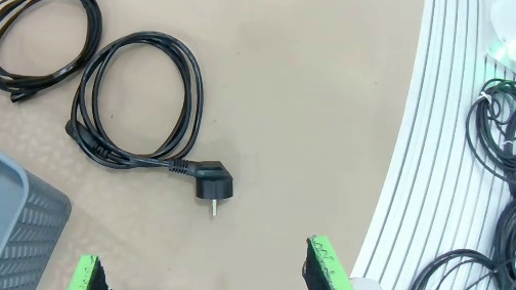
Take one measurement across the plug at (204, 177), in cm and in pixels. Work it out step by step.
Real span ~ 3.5 cm
Opposite edges: (195, 187), (220, 163)
Apparent span = sqrt((220 - 195)**2 + (187 - 163)**2) = 35 px
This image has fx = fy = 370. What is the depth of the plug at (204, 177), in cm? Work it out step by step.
Distance = focal length * real span / apparent span = 370 * 3.5 / 35 = 37.0 cm
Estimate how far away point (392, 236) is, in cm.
51.7
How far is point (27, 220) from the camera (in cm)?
27.5
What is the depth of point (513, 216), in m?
0.50
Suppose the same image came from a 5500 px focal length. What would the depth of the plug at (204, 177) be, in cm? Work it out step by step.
Distance = focal length * real span / apparent span = 5500 * 3.5 / 35 = 550.0 cm
